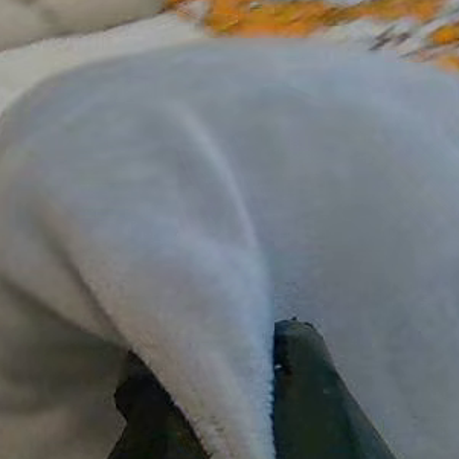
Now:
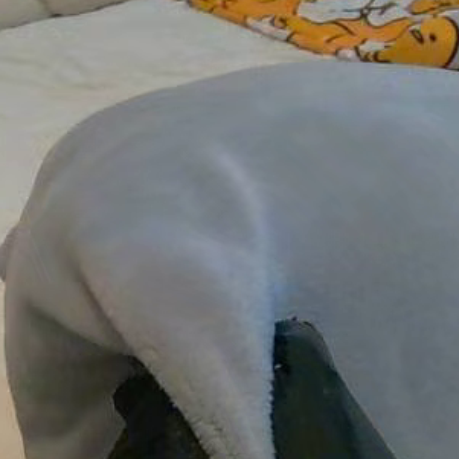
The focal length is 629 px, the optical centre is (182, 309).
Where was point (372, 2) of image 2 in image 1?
[391, 30]
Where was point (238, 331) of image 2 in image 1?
moved
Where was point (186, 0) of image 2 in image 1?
[199, 20]
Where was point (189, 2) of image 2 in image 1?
[202, 22]
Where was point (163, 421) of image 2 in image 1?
on the gripper
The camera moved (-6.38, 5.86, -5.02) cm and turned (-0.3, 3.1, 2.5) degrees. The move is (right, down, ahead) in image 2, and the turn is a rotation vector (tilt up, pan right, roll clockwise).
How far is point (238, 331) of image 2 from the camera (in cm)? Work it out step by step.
Same point in image 1: it moved, so can't triangulate
Depth: about 7.0 cm
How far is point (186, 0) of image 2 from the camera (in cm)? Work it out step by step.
Same point in image 1: (199, 20)
Lens distortion: small
With the camera's turn undone = (199, 20) rotated by (0.3, -3.1, -2.5) degrees = (152, 16)
Parallax in x = 152 - 186 = -34 px
Pixels from centre = 152 - 182 = -30 px
Depth = (focal length * move right - pixels from centre * move ahead) / parallax = (629 * (-6.38) - (-30) * (-5.02)) / (-34) = (-4013.02 - 150.6) / (-34) = -4163.62 / (-34) = 122.5 cm
